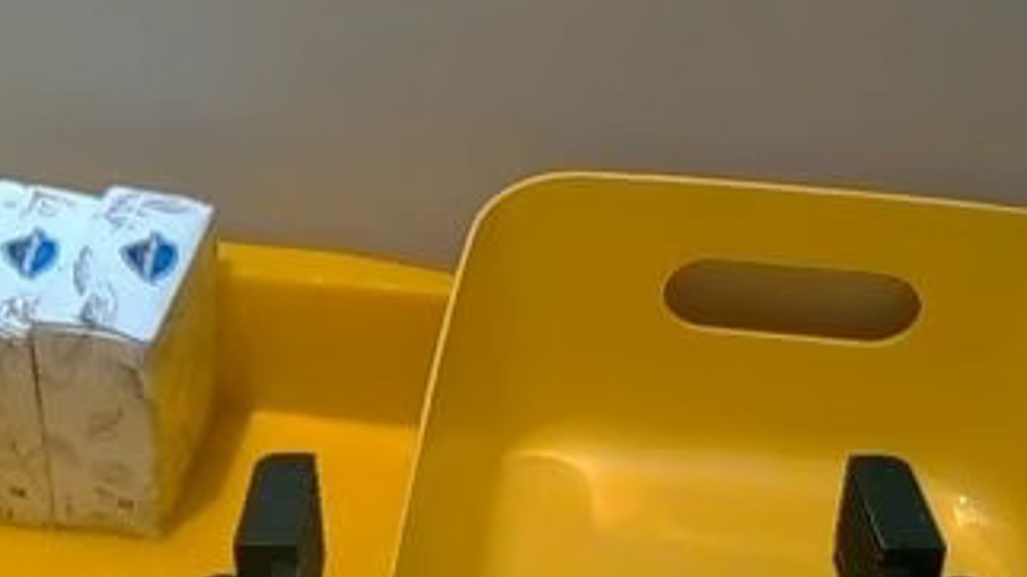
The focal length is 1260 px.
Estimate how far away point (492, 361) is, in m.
0.400
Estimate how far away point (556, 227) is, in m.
0.388
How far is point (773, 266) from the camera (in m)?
0.402
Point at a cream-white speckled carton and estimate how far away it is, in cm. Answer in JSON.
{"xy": [122, 333], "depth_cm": 34.7}
